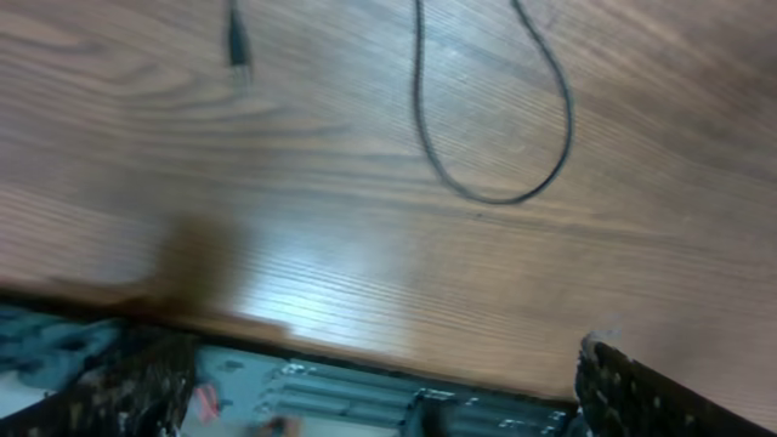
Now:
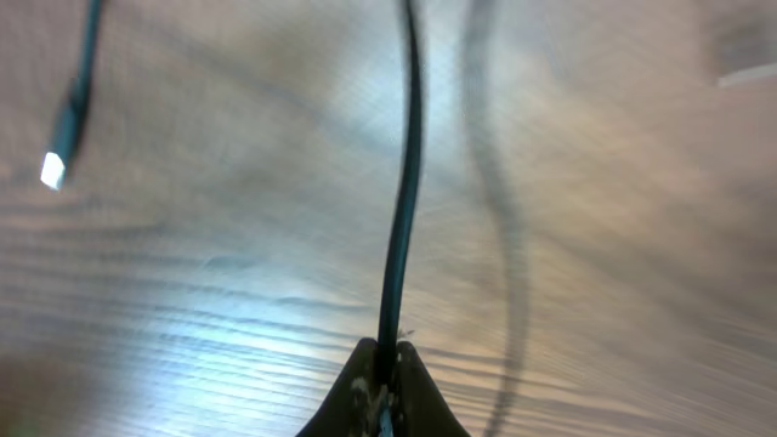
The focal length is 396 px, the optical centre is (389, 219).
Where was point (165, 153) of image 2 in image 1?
[285, 55]
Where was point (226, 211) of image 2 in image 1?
[327, 93]
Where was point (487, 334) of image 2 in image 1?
[519, 171]
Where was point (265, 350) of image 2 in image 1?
[361, 195]
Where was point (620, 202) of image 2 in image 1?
[608, 56]
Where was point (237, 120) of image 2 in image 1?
[329, 26]
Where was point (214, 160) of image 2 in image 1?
[316, 57]
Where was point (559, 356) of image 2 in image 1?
[574, 186]
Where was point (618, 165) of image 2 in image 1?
[602, 27]
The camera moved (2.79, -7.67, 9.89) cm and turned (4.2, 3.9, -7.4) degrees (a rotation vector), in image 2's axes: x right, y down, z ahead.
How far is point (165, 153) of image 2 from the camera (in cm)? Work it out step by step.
In image 1: (285, 55)
Lens distortion: small
Corrected for the turn = (285, 55) rotated by (-4.2, -3.9, 7.4) degrees = (279, 72)
Disparity in x = 279 - 165 = 114 px
Pixels from centre = 279 - 389 = -110 px
Depth = (focal length * move right - pixels from centre * move ahead) / disparity = (396 * 2.79 - (-110) * 9.89) / 114 = (1104.84 - (-1087.9)) / 114 = 2192.74 / 114 = 19.2 cm
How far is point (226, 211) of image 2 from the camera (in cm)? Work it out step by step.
In image 1: (327, 93)
Lens distortion: small
Corrected for the turn = (327, 93) rotated by (-4.2, -3.9, 7.4) degrees = (316, 114)
Disparity in y = 114 - 211 = -97 px
Pixels from centre = 114 - 219 = -105 px
Depth = (focal length * move down - pixels from centre * move ahead) / disparity = (396 * (-7.67) - (-105) * 9.89) / (-97) = (-3037.32 - (-1038.45)) / (-97) = -1998.87 / (-97) = 20.6 cm
